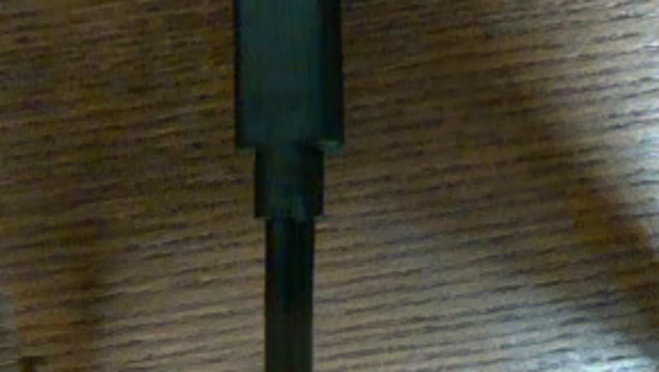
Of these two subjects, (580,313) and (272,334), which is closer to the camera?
(272,334)

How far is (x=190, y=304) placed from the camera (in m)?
0.097

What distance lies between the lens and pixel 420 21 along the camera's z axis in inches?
3.23

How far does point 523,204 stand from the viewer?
91mm

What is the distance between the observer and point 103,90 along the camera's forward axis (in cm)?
8.6

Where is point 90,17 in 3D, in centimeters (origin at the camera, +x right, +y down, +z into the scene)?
(-2.5, -1.8, 8.2)

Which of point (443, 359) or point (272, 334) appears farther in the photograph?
point (443, 359)

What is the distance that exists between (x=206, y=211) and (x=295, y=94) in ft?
0.077

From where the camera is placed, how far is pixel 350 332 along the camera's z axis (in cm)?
9.9

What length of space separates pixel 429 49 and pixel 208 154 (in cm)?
2.9

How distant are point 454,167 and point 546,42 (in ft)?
0.061

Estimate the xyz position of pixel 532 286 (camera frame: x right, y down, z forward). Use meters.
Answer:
(0.027, 0.013, 0.097)

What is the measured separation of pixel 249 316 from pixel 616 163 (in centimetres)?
5.1

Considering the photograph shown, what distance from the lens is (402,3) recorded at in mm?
81

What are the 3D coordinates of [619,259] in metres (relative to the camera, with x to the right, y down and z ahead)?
(0.038, 0.010, 0.095)

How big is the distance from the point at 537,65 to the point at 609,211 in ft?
0.073

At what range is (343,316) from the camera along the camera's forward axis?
0.098m

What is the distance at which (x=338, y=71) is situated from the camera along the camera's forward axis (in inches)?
3.03

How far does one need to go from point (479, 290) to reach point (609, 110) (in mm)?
29

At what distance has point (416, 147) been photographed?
0.088 m
